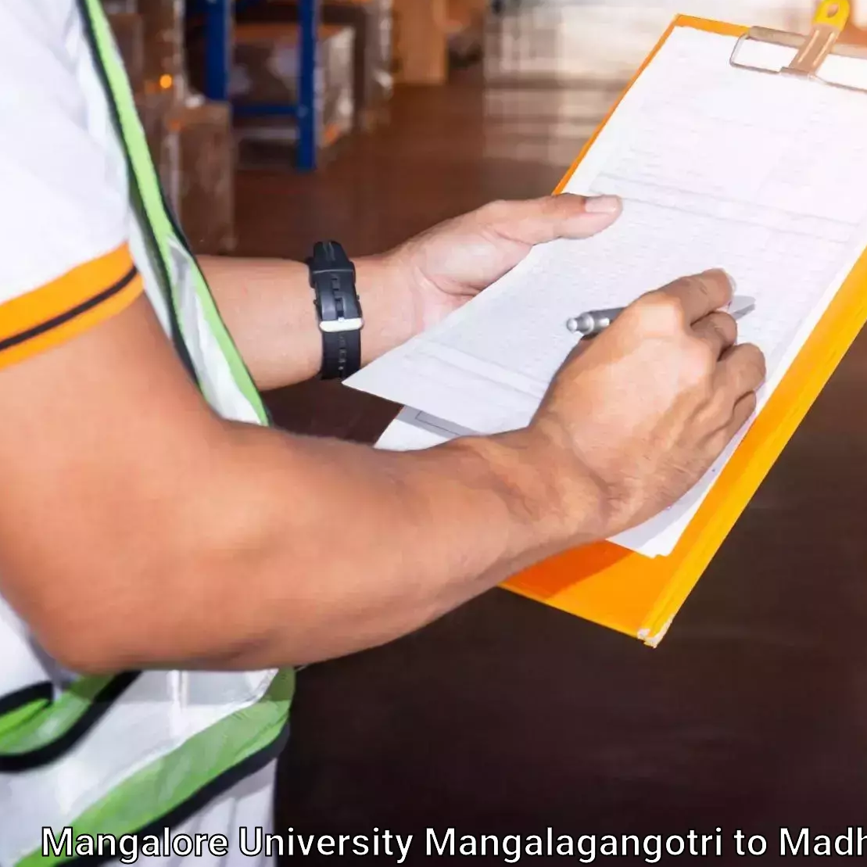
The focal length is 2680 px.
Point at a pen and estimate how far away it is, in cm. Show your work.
Pixel: (607, 317)
Edges: (565, 324), (752, 304)
Apparent size = √((752 - 565)² + (324 - 304)²) = 188 px
Actual size ≈ 8.7 cm
Distance = focal length · actual size / apparent size = 2680 · 8.7 / 188 = 124.0 cm
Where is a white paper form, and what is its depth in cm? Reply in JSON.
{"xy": [688, 219], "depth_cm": 131.9}
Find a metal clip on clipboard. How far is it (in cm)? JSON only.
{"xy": [816, 52], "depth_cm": 134.2}
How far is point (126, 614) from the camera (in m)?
0.999
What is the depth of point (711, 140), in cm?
134.2
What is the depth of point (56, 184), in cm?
95.5
